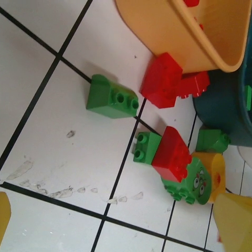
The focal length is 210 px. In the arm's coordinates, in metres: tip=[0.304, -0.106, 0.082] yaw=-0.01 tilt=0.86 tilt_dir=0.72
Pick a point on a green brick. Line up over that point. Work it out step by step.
Green brick: at (112, 97)
Going straight down, the gripper lands at: (44, 179)
Error right in the image ≈ 0.038 m
Error up in the image ≈ 0.059 m
Image right, in the arm's axes = (cos(yaw), sin(yaw)) = (cos(-0.01), sin(-0.01)) = (1.000, -0.010)
Image up, in the arm's axes = (-sin(yaw), cos(yaw)) = (0.010, 1.000)
Move = error right * image right + error up * image up = 0.038 * (1.000, -0.010) + 0.059 * (0.010, 1.000) = (0.039, 0.059) m
Goal = tip + move = (0.304, -0.106) + (0.039, 0.059) = (0.343, -0.047) m
Distance to move = sqrt(0.039^2 + 0.059^2) = 0.071 m
Lined up before the move (within 0.02 m)? 0.071 >= 0.02, so no
